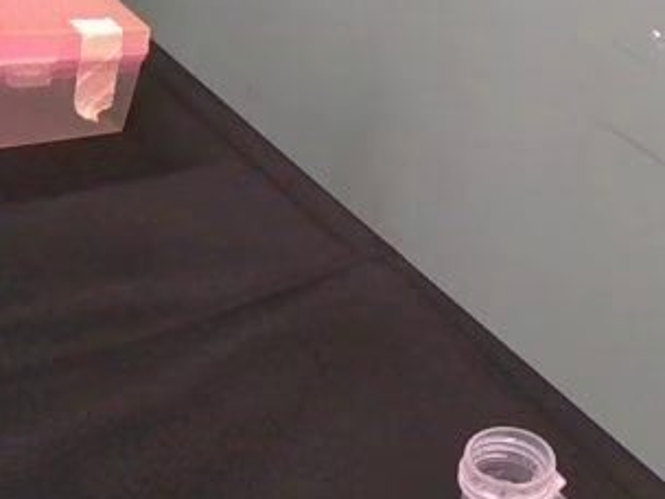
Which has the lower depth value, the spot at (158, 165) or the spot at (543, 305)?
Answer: spot at (158, 165)
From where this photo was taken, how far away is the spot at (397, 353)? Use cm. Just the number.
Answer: 36.0
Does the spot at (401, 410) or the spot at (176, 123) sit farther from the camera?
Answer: spot at (176, 123)
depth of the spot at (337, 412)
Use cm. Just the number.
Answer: 32.8
